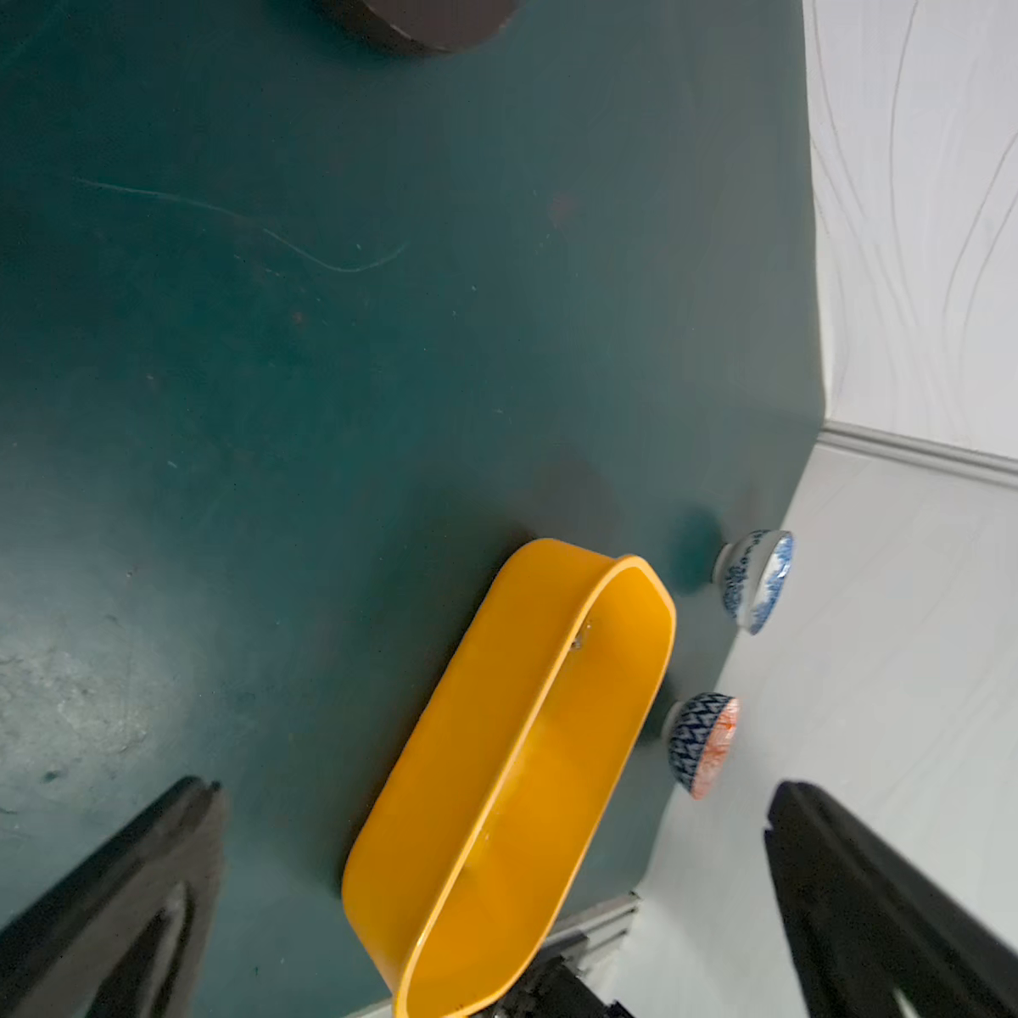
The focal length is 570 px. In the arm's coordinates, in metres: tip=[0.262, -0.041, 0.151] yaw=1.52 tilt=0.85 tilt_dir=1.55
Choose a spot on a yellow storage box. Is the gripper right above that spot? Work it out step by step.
Yellow storage box: at (423, 875)
Going straight down, the gripper lands at: (161, 534)
Gap right in the picture ≈ 0.051 m
Gap up in the picture ≈ -0.166 m
Picture right, in the arm's axes = (cos(yaw), sin(yaw)) = (cos(1.52), sin(1.52)) = (0.051, 0.999)
Picture up, in the arm's axes = (-sin(yaw), cos(yaw)) = (-0.999, 0.051)
Move = gap right × picture right + gap up × picture up = 0.051 × (0.051, 0.999) + (-0.166) × (-0.999, 0.051) = (0.168, 0.042) m
Goal = tip + move = (0.262, -0.041) + (0.168, 0.042) = (0.430, 0.001) m
Distance to move = √(0.168² + 0.042²) = 0.173 m
Lined up (within 0.02 m)? 0.173 ≥ 0.02, so no
